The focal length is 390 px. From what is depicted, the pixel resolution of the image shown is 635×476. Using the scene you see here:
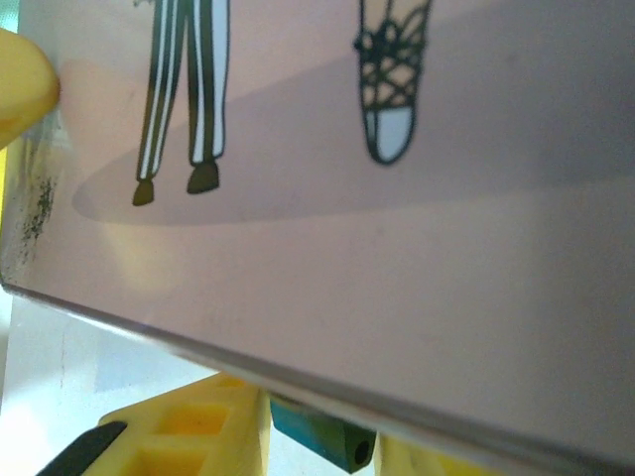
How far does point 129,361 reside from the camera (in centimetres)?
23.4

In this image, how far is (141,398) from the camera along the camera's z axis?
8.73 inches

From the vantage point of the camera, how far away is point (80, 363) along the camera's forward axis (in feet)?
0.947

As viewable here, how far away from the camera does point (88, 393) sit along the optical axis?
0.276 meters

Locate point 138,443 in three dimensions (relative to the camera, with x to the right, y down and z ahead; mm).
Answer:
(-26, 30, 57)

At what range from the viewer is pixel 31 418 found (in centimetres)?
36.8

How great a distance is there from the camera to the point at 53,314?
0.342m

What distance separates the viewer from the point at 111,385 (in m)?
0.250

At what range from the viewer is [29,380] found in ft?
1.249

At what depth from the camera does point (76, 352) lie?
0.296 metres

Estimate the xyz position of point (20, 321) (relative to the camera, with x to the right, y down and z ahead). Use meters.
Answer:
(-0.320, 0.091, 0.418)

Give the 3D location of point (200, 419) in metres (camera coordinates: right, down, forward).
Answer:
(-0.020, 0.031, 0.067)
